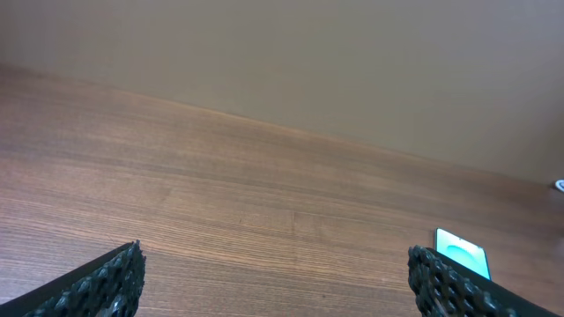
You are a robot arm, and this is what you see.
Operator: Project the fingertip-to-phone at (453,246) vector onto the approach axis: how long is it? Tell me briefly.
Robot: Roughly 0.232 m.
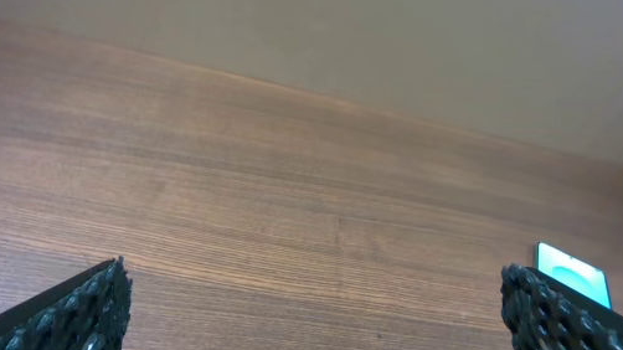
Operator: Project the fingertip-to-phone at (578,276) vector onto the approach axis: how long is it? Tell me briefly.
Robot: Roughly 0.227 m.
